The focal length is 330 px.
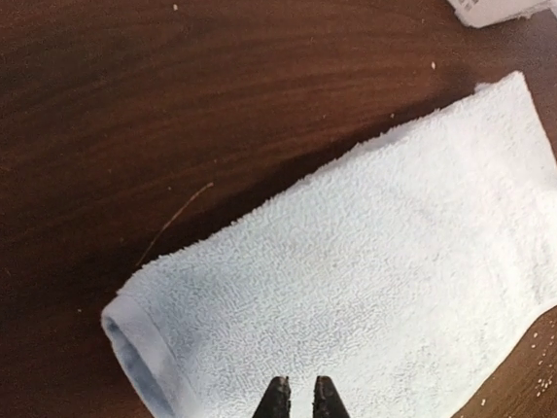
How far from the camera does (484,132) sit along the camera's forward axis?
19.5 centimetres

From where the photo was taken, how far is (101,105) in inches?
6.09

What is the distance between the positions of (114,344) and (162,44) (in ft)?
0.54

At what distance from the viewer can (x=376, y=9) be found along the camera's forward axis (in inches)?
9.01

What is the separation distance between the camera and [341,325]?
0.15 meters

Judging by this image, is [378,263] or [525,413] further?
[525,413]

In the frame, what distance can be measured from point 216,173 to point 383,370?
133mm

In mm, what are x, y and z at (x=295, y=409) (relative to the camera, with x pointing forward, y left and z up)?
(135, -7, -95)

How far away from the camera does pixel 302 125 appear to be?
18.3cm

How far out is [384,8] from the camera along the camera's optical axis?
0.23 meters

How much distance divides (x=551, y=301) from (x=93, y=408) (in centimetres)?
30.3

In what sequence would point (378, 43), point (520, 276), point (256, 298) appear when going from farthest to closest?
point (378, 43) > point (520, 276) > point (256, 298)

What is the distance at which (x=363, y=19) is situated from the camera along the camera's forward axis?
220 mm

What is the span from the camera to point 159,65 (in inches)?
6.63

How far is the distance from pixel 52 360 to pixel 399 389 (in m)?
0.18

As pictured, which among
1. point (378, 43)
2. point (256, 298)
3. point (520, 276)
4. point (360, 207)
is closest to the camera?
point (256, 298)

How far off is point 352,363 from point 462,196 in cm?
12.2

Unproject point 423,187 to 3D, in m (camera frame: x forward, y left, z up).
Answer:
(0.174, -0.082, 0.013)

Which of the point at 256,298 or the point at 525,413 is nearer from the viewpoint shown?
the point at 256,298

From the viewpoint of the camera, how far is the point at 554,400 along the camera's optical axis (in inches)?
7.88

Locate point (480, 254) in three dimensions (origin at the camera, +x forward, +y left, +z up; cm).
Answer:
(18.0, -12.9, -2.8)

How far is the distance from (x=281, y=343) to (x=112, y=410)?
9.2 cm

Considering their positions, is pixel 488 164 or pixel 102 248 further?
pixel 488 164
